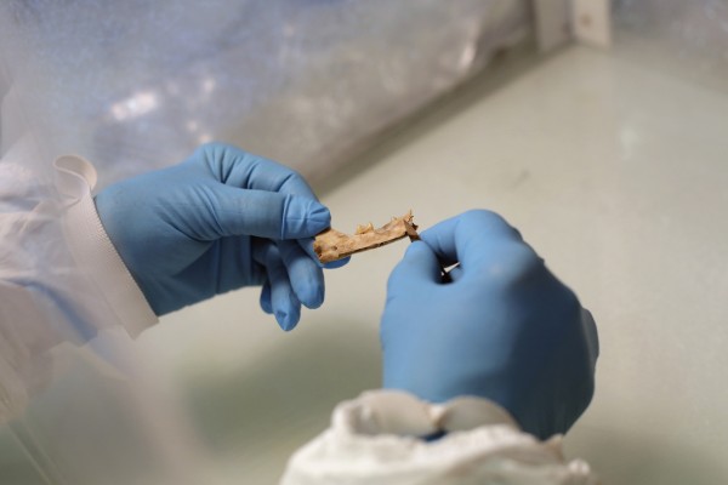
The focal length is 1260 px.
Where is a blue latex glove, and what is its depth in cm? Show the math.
Pixel: (220, 230)
Opposite edges: (98, 211), (339, 264)
Size in the image = √((339 - 98)² + (264 - 211)²) = 247 px
Real size ≈ 13.8 cm
Depth = focal length × real size / size in the image = 1260 × 13.8 / 247 = 70.4 cm
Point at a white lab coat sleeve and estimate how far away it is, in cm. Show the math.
Pixel: (98, 247)
Opposite edges: (60, 158), (137, 335)
Size in the image = √((137 - 60)² + (335 - 158)²) = 193 px
Real size ≈ 10.4 cm
Depth = focal length × real size / size in the image = 1260 × 10.4 / 193 = 67.9 cm
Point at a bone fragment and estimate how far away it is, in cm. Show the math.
Pixel: (363, 238)
Opposite edges: (314, 250), (416, 226)
Size in the image = √((416 - 314)² + (250 - 226)²) = 105 px
Real size ≈ 5.6 cm
Depth = focal length × real size / size in the image = 1260 × 5.6 / 105 = 67.2 cm
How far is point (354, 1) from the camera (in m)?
0.864
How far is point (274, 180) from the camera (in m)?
0.720
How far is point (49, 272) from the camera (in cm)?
62.1
